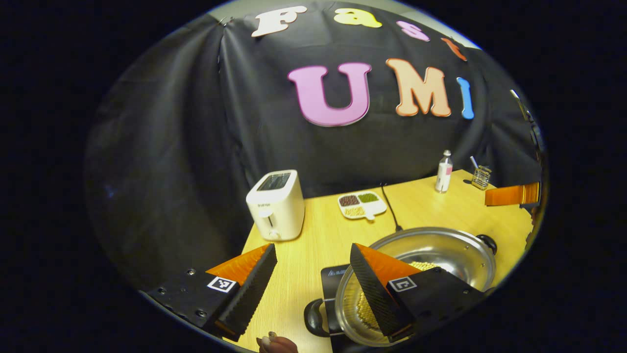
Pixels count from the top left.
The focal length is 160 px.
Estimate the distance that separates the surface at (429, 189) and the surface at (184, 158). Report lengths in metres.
0.877 metres
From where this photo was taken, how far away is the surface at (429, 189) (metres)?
0.535 metres
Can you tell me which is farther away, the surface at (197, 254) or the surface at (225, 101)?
the surface at (225, 101)
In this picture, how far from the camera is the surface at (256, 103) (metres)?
0.509 metres
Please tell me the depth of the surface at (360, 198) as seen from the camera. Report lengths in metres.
0.548 metres
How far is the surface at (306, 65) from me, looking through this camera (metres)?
0.445 metres
